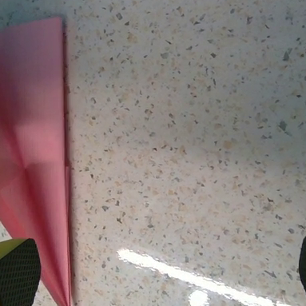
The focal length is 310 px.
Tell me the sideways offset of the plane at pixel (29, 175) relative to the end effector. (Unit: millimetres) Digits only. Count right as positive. -95
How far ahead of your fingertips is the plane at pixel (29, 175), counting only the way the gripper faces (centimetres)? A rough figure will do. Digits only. 11
